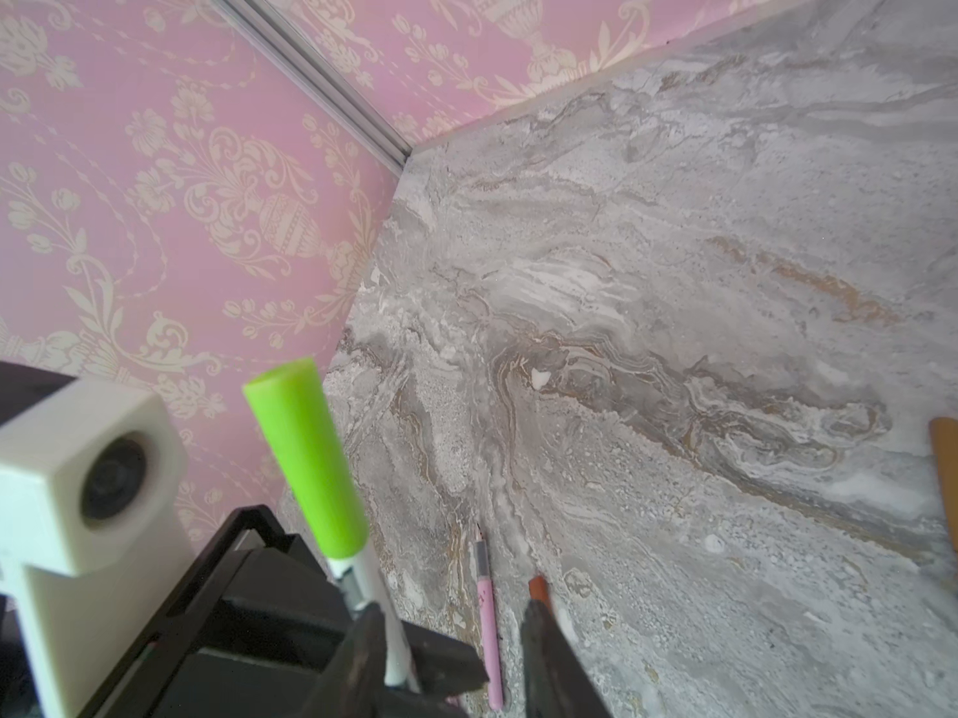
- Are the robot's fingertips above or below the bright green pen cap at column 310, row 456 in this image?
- Below
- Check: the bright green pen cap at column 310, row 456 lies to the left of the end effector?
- Yes
